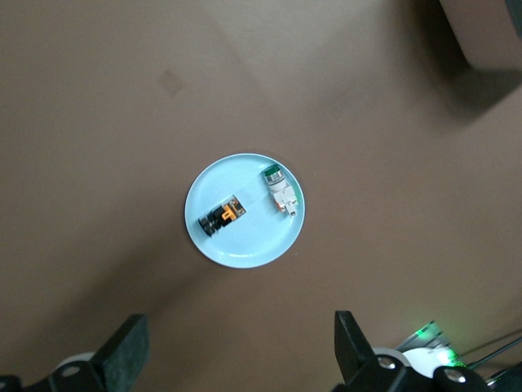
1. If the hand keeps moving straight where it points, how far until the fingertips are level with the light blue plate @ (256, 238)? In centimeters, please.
35.1
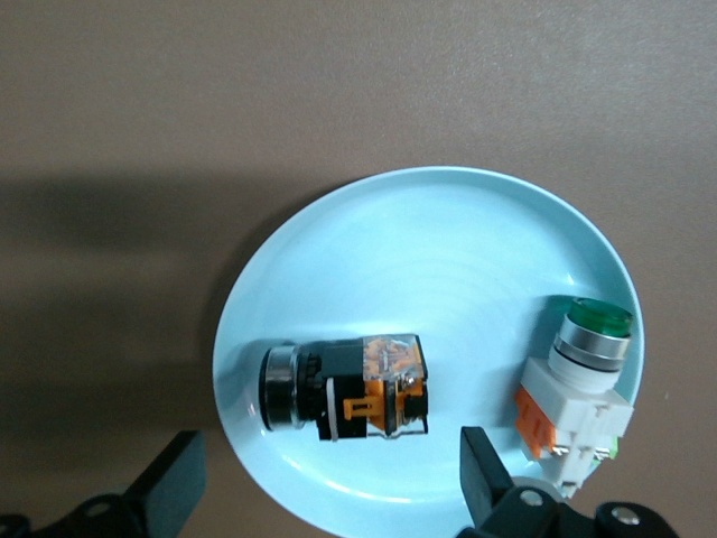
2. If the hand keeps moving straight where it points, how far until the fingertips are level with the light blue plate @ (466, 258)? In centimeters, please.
2.6
